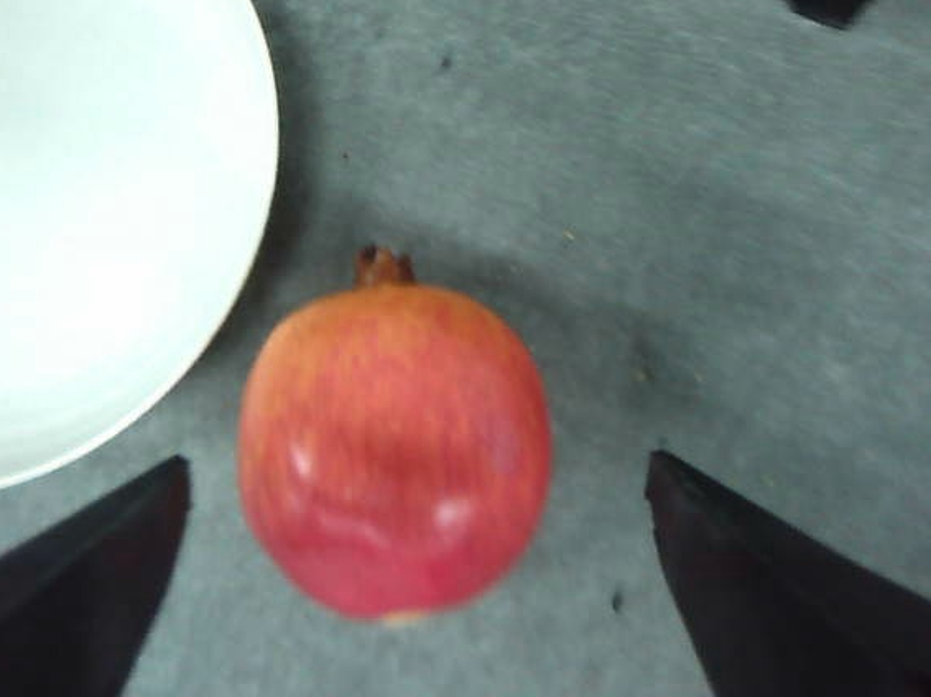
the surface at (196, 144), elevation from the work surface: 0.0 centimeters
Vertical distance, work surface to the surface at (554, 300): 0.0 centimeters
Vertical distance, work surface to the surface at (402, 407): 7.1 centimeters
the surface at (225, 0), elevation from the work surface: 2.1 centimeters
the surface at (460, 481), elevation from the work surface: 6.9 centimeters
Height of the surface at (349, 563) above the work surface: 6.9 centimeters
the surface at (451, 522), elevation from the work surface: 6.9 centimeters
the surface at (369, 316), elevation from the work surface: 6.3 centimeters
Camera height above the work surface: 22.3 centimeters
